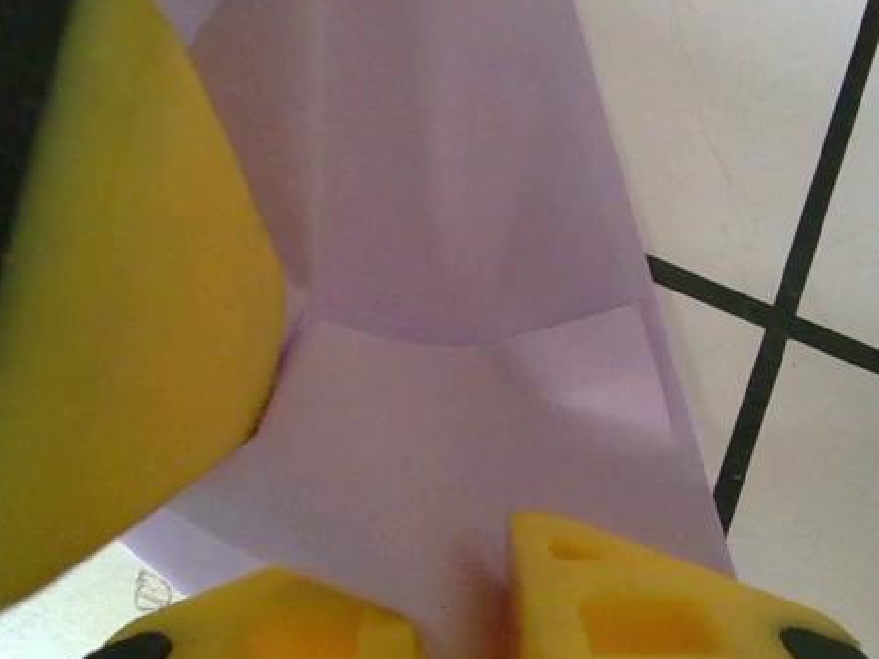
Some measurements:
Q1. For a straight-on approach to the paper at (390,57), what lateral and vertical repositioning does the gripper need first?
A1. Left 1.3 cm and up 4.7 cm.

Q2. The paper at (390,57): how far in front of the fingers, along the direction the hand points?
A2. 6.3 cm.

